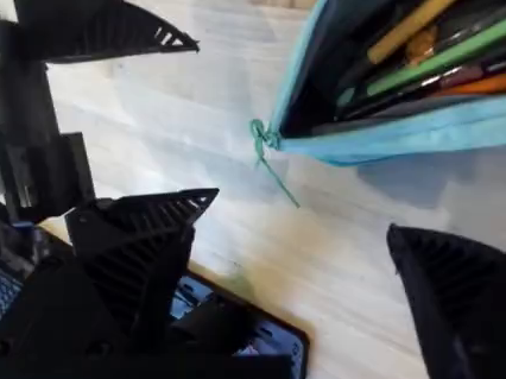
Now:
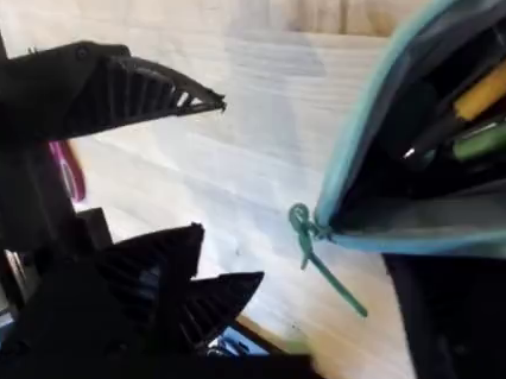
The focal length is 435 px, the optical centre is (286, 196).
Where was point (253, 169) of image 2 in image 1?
[209, 122]
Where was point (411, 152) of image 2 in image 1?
[338, 87]
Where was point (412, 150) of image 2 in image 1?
[338, 85]
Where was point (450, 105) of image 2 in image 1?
[365, 52]
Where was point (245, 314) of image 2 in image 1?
[193, 257]
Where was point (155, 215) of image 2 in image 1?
[110, 173]
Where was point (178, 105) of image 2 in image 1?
[162, 43]
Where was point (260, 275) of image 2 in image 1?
[216, 189]
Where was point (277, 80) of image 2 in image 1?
[236, 44]
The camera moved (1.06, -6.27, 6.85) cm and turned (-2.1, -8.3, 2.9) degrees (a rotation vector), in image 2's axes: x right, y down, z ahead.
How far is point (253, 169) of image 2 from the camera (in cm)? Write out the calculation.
In image 1: (209, 122)
Lens distortion: small
With the camera's turn undone = (209, 122) rotated by (2.1, 8.3, -2.9) degrees = (268, 109)
Parallax in y = 109 - 169 = -60 px
Pixels from centre = 109 - 196 = -87 px
Depth = (focal length * move down - pixels from centre * move ahead) / parallax = (435 * (-6.27) - (-87) * 6.85) / (-60) = (-2727.45 - (-595.95)) / (-60) = -2131.5 / (-60) = 35.5 cm
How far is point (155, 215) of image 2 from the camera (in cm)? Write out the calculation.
In image 1: (110, 173)
Lens distortion: small
With the camera's turn undone = (110, 173) rotated by (2.1, 8.3, -2.9) degrees = (178, 165)
Parallax in y = 165 - 215 = -50 px
Pixels from centre = 165 - 196 = -31 px
Depth = (focal length * move down - pixels from centre * move ahead) / parallax = (435 * (-6.27) - (-31) * 6.85) / (-50) = (-2727.45 - (-212.35)) / (-50) = -2515.1 / (-50) = 50.3 cm
